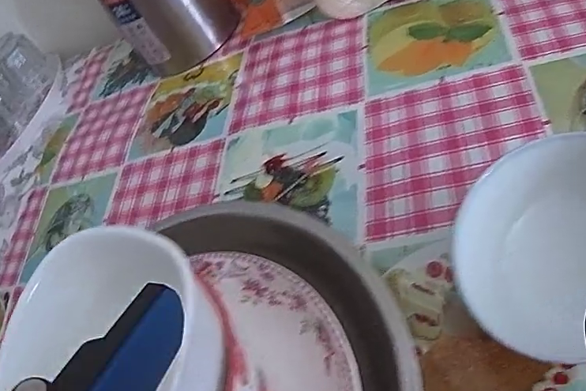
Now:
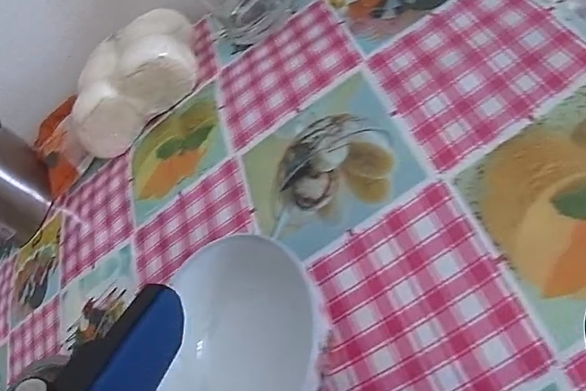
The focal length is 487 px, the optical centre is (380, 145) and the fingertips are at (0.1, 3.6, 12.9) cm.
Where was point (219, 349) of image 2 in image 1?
[533, 238]
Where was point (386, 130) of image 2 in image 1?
out of view
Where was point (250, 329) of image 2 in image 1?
[585, 228]
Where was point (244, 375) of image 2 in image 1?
[558, 274]
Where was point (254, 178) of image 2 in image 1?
[547, 93]
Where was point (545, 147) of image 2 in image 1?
out of view
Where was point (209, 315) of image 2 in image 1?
[534, 198]
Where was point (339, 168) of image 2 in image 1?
out of view
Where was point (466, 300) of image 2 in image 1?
out of view
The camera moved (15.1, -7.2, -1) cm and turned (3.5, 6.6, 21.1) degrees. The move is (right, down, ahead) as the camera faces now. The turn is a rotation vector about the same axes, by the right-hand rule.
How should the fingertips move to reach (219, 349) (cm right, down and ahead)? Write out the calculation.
Match in image 1: (533, 238)
Lens distortion: too large to triangulate
Depth by eye ≈ 24.3 cm
Right of the camera ≈ -9.0 cm
Down from the camera ≈ 11.3 cm
From the fingertips = (right, down, depth) - fingertips = (-9.0, 11.3, 24.3) - (0.1, 3.6, 12.9) = (-9.1, 7.7, 11.4) cm
Is that point where the fingertips would close? no
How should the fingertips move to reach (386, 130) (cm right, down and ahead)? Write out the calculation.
Match in image 1: out of view, so can't triangulate
Depth by eye ≈ 30.9 cm
Right of the camera = (x - centre x) × depth / focal length = (386 - 380) × 30.9 / 487 = 0.4 cm
Down from the camera = (y - centre y) × depth / focal length = (130 - 145) × 30.9 / 487 = -1.0 cm
From the fingertips = (right, down, depth) - fingertips = (0.4, -1.0, 30.9) - (0.1, 3.6, 12.9) = (0.3, -4.6, 18.0) cm
Is that point where the fingertips would close? no
